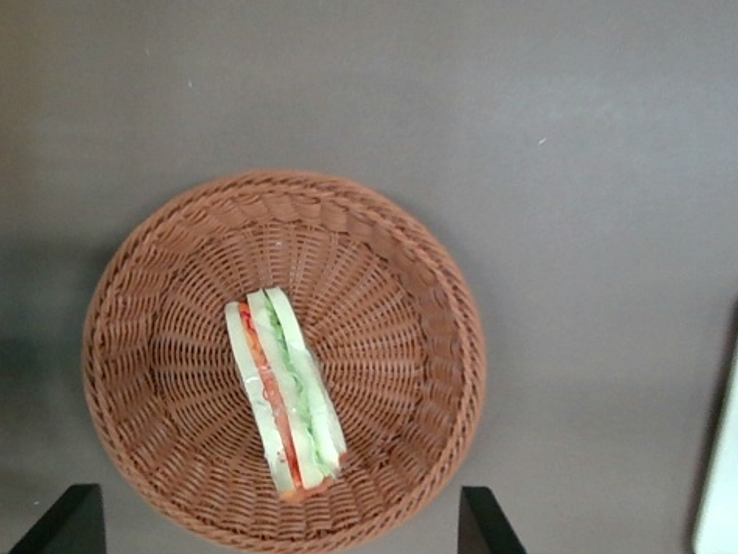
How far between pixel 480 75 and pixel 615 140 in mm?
113

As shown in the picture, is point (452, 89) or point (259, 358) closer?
point (259, 358)

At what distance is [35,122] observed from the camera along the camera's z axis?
448 millimetres

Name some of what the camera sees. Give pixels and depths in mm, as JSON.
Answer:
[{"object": "sandwich", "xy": [282, 394], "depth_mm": 398}, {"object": "round reddish-brown basket", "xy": [397, 254], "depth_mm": 443}]

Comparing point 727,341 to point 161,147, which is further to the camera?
point 727,341

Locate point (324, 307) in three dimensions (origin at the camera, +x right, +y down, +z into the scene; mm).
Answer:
(-35, 24, 463)

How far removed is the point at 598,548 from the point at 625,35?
0.416m

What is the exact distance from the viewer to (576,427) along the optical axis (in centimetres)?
50.4

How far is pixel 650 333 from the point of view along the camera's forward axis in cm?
49.2

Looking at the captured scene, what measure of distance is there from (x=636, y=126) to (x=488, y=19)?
136 millimetres

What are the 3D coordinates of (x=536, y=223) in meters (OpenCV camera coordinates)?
(0.128, -0.041, 0.474)

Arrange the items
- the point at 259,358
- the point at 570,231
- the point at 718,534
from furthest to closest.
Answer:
the point at 718,534, the point at 570,231, the point at 259,358

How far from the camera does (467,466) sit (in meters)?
0.506

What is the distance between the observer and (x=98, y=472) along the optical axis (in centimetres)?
49.6

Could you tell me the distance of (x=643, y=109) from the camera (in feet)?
1.521

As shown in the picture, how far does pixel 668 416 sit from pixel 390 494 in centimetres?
23.9

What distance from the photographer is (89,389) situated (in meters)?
0.433

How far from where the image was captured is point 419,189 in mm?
467
